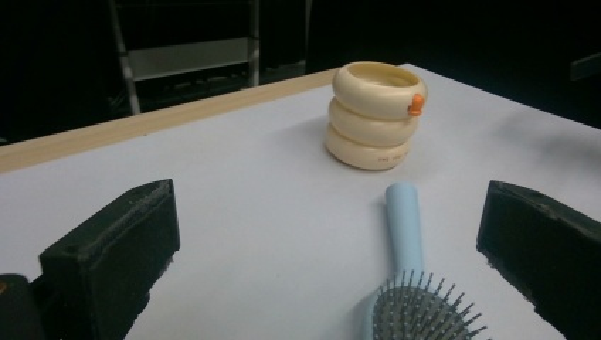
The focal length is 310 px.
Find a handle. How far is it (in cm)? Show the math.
Position in the image: (401, 191)
Endpoints: (391, 228), (419, 225)
Size in pixels = √((419 - 391)² + (228 - 225)²) = 28 px
True size ≈ 2.4 cm
Depth = focal length · true size / size in pixels = 310 · 2.4 / 28 = 26.6 cm
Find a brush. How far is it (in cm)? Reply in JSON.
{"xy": [416, 309], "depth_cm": 19.6}
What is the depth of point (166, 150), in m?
0.348
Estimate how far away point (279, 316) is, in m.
0.208
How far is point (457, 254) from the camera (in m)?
0.270
